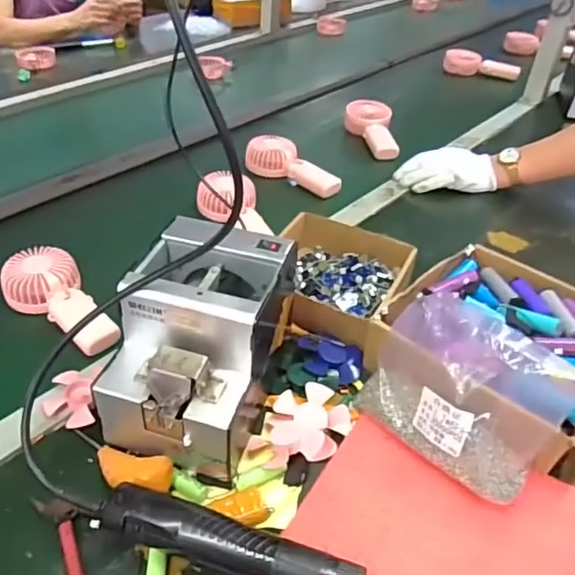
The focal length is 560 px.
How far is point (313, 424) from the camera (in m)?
0.516
